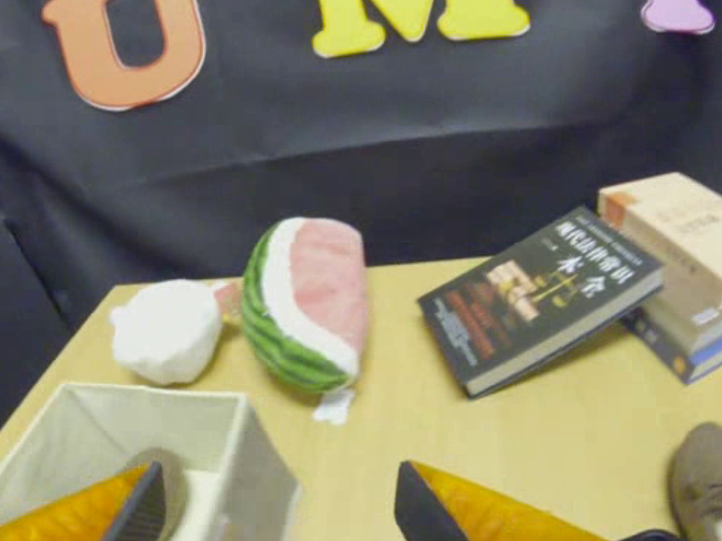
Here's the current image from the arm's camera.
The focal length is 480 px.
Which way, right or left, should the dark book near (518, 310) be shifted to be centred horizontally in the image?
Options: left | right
left
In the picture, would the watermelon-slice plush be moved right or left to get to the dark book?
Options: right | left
right
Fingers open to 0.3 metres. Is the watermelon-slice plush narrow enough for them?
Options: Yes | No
Yes
